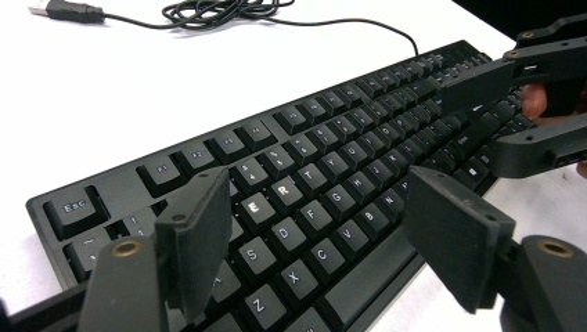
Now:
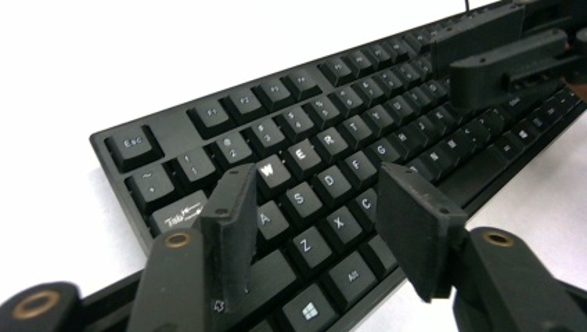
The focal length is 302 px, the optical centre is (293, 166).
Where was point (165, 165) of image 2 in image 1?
[109, 229]
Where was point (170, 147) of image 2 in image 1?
[117, 208]
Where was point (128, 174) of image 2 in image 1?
[67, 242]
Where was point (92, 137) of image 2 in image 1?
[29, 203]
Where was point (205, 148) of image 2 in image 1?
[154, 207]
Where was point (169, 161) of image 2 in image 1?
[114, 223]
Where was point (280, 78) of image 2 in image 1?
[235, 129]
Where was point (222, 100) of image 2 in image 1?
[173, 155]
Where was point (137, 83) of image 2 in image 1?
[88, 139]
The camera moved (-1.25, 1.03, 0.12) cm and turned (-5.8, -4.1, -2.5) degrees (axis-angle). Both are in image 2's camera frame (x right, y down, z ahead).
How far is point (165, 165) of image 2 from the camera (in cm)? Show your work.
Match in image 1: (109, 229)
Lens distortion: small
With the camera's turn undone = (109, 229) rotated by (5.8, 4.1, 2.5) degrees = (138, 189)
Disparity in x = 138 − 165 = -27 px
Pixels from centre = 138 − 293 = -155 px
Depth = (focal length × move right − pixels from centre × move ahead) / disparity = (302 × (-1.25) − (-155) × 0.12) / (-27) = (-377.5 − (-18.6)) / (-27) = -358.9 / (-27) = 13.3 cm
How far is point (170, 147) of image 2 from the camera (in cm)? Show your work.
Match in image 1: (117, 208)
Lens distortion: small
With the camera's turn undone = (117, 208) rotated by (5.8, 4.1, 2.5) degrees = (145, 169)
Disparity in x = 145 − 170 = -25 px
Pixels from centre = 145 − 293 = -148 px
Depth = (focal length × move right − pixels from centre × move ahead) / disparity = (302 × (-1.25) − (-148) × 0.12) / (-25) = (-377.5 − (-17.76)) / (-25) = -359.74 / (-25) = 14.4 cm
